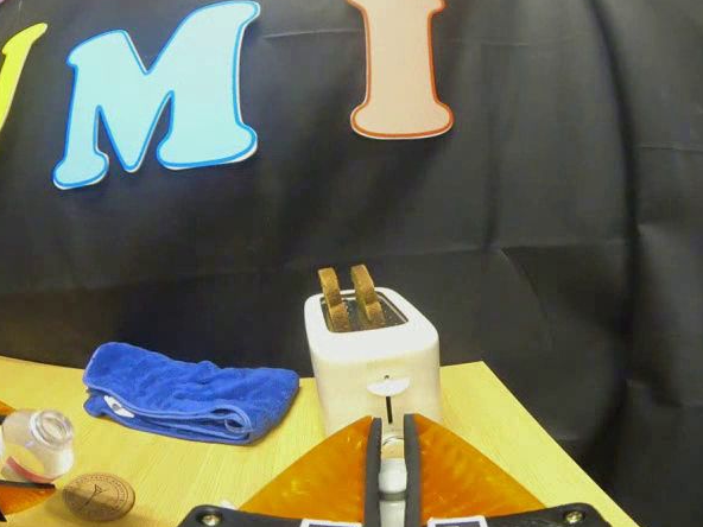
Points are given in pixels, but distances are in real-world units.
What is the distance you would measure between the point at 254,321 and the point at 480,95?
547mm

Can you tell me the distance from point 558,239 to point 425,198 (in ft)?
0.734

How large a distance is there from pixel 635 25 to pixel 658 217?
361 millimetres

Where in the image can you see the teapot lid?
(392, 481)

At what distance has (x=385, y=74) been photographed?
511 millimetres

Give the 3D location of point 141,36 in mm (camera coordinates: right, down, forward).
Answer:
(-354, -412, 440)

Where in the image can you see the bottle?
[33,444]

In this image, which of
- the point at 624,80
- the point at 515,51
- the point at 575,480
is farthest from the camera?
the point at 515,51

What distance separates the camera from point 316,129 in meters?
0.515

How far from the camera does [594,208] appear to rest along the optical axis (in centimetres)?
48.4

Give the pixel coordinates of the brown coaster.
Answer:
[97, 496]

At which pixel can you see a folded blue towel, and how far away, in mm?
[190, 394], 480 mm

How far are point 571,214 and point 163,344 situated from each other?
0.700 metres

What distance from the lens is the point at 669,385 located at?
0.363 meters

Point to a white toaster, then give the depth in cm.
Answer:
(372,359), 33.5 cm

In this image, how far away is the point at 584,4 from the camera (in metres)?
0.420

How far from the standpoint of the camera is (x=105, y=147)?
46.9 cm

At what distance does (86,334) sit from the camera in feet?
1.783

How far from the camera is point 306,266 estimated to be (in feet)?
1.841

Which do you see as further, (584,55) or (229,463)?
(584,55)

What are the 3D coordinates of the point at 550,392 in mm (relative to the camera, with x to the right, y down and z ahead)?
(347, 263, 570)

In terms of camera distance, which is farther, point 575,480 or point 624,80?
point 624,80
